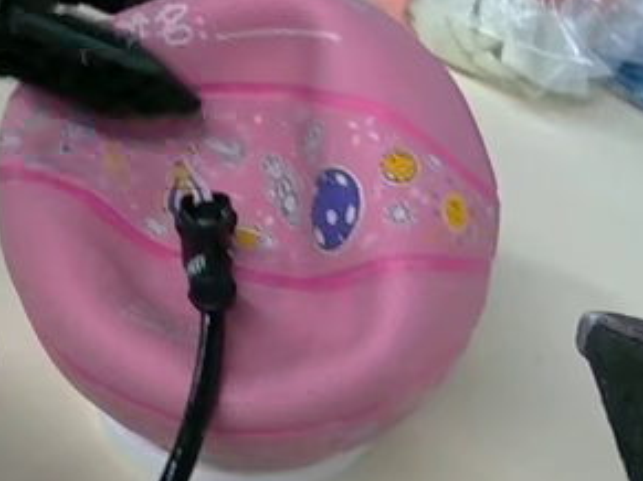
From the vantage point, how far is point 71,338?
0.833 feet

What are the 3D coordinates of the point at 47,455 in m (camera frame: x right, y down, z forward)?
(-0.097, 0.077, 0.292)

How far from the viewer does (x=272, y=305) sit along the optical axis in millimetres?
258

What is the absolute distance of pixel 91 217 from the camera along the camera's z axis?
273mm

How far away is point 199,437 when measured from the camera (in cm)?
22.9

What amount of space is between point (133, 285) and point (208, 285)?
0.034m

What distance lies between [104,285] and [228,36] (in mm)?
89

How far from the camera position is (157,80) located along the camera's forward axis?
27.3 centimetres

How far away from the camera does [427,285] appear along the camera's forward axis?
9.41 inches

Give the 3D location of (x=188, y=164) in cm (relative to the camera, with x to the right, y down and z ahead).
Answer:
(-4.4, -2.5, 27.9)

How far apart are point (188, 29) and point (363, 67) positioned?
0.192 feet

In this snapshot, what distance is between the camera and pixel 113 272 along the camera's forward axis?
0.267 metres

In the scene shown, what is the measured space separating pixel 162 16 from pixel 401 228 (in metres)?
0.107

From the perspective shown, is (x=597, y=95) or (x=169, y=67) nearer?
(x=169, y=67)

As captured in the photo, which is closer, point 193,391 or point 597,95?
point 193,391

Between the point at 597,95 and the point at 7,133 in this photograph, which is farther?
the point at 597,95

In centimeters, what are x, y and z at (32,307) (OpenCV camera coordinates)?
(-9.1, 2.1, 26.1)

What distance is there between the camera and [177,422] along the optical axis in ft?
0.805

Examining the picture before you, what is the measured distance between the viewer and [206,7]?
0.913ft

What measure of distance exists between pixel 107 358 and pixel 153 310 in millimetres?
21

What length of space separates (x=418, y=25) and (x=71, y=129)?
41.6 cm
